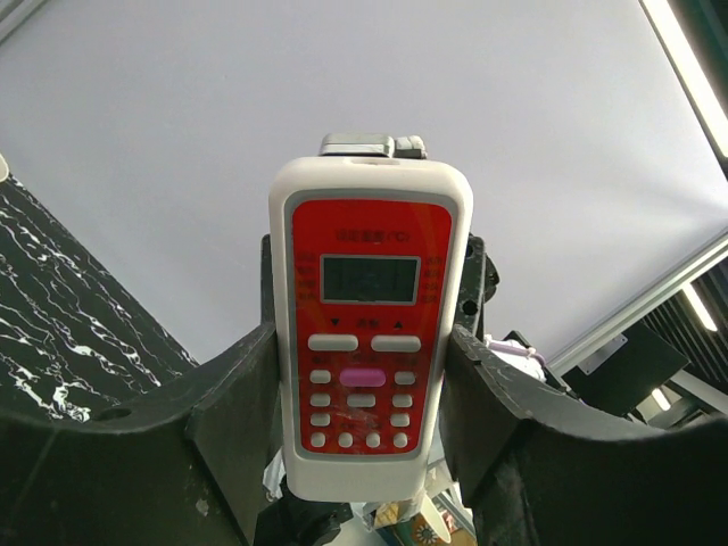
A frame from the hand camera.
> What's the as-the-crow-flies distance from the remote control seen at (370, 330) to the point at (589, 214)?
31 inches
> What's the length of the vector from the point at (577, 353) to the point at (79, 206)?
36 inches
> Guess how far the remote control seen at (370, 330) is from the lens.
5 inches
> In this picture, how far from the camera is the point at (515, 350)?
20 inches
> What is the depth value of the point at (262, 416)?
5 inches
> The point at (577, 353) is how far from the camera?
33 inches
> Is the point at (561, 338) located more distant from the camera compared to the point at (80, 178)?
yes
